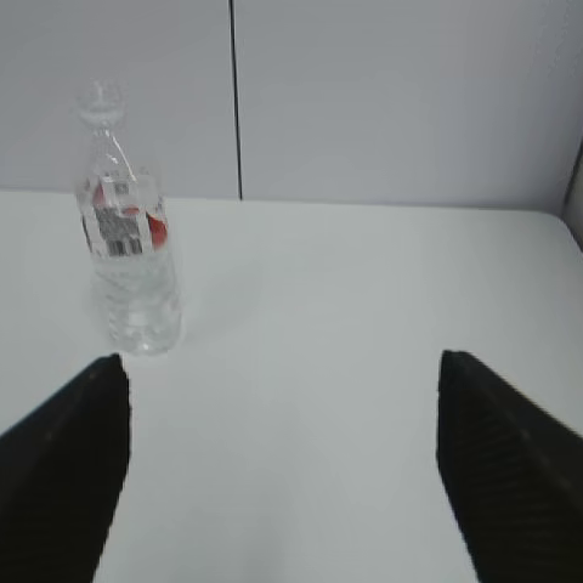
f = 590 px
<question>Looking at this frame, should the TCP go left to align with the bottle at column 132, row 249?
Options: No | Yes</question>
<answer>Yes</answer>
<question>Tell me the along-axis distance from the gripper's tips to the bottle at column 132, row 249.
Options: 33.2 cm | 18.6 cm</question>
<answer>33.2 cm</answer>
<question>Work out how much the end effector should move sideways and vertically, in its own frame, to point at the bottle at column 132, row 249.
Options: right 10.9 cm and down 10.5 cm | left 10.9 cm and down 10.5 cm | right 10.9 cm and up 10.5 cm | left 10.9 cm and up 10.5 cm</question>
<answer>left 10.9 cm and down 10.5 cm</answer>
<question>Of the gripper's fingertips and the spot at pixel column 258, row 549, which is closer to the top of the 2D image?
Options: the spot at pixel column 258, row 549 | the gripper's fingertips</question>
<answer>the gripper's fingertips</answer>
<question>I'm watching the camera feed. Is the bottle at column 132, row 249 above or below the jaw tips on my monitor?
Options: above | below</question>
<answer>above</answer>
